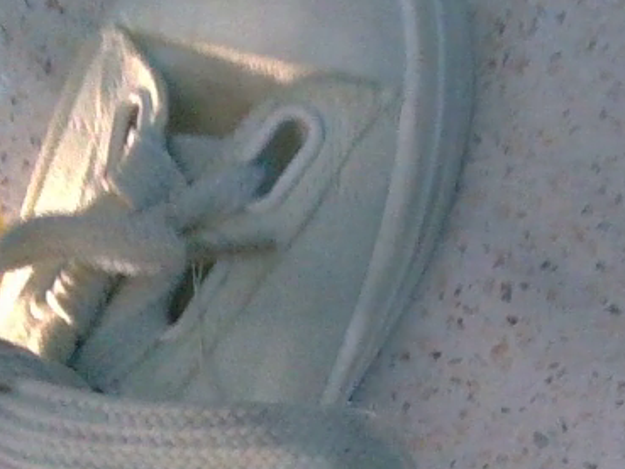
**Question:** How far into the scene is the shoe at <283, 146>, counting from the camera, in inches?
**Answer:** 5.4 inches

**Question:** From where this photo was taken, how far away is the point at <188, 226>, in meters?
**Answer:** 0.134 meters

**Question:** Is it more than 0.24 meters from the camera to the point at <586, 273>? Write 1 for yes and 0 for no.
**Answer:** 0

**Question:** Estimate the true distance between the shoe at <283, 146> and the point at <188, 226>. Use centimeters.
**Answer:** 2.5 centimeters

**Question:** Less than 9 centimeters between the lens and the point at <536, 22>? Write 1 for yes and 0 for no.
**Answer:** 0

